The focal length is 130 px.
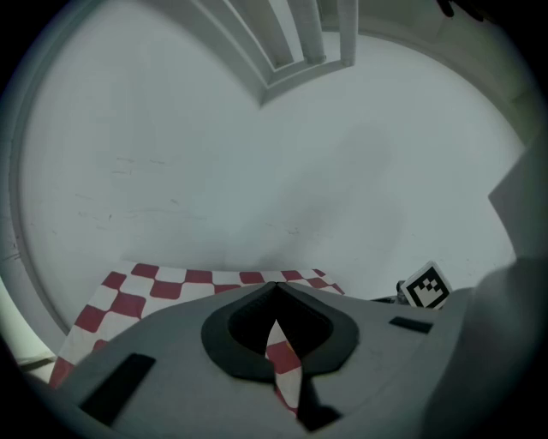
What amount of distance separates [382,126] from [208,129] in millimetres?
819

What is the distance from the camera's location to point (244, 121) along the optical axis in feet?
1.998

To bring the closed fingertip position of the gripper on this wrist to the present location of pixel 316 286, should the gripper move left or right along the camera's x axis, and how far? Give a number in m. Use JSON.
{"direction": "right", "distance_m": 0.156}

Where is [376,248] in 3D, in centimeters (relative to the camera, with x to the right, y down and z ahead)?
(49.2, 14.3, 52.7)

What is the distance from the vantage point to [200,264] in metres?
0.644

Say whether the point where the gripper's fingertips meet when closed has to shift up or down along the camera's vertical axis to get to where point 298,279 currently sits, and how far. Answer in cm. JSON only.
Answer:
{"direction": "down", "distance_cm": 19.3}

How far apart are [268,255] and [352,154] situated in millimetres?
697

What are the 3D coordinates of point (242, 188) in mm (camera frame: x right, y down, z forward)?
(-195, -185, 756)

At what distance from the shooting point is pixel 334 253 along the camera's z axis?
606mm

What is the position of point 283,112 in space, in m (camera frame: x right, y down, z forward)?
(0.051, -0.613, 0.623)

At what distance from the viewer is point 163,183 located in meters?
0.369

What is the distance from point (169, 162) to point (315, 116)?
2.336ft

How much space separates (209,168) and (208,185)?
8.0cm

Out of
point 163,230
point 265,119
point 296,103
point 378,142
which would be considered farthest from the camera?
point 265,119

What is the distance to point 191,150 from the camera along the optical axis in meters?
0.423

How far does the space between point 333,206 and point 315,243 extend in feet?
0.671

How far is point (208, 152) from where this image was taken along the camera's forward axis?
0.496 metres

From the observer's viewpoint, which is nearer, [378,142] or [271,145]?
[378,142]

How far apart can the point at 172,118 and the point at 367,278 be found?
107.8 cm

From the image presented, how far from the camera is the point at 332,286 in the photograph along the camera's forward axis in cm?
48.1

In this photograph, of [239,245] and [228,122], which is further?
[239,245]

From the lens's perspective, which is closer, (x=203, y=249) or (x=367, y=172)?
(x=367, y=172)

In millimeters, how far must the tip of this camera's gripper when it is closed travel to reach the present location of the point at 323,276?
533

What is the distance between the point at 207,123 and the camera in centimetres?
43.4

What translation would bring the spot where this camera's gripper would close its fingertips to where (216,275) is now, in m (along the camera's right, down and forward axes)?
(-0.202, 0.135, 0.276)

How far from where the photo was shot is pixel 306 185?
627 mm

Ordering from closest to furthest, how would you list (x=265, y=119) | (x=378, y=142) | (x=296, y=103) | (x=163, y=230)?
(x=163, y=230) → (x=378, y=142) → (x=296, y=103) → (x=265, y=119)
